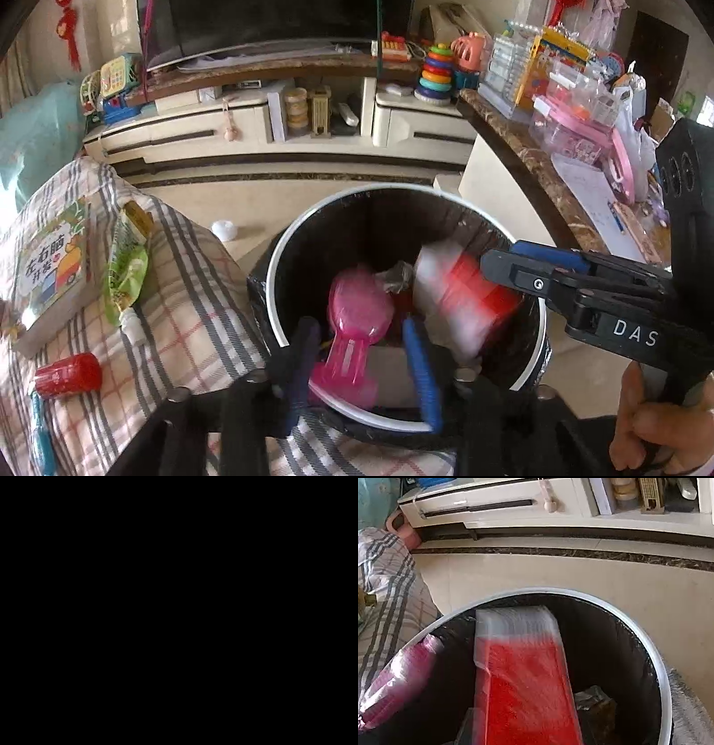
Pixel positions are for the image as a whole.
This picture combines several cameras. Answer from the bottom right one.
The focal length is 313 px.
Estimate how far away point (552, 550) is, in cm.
116.7
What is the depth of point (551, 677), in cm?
11.6
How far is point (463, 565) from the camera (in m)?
1.35
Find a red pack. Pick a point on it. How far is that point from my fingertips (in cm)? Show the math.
Where the fingertips would meet: at (525, 722), depth: about 12.9 cm
Red pack: at (528, 720), depth: about 10.2 cm
Ahead = object depth - fingertip depth = 10.2 - 12.9 = -2.7 cm
Right of the fingertips: about 0.0 cm
Down from the fingertips: about -0.8 cm
Total distance = sqrt(ahead^2 + right^2 + down^2) = sqrt((-2.7)^2 + 0.0^2 + (-0.8)^2) = 2.8 cm
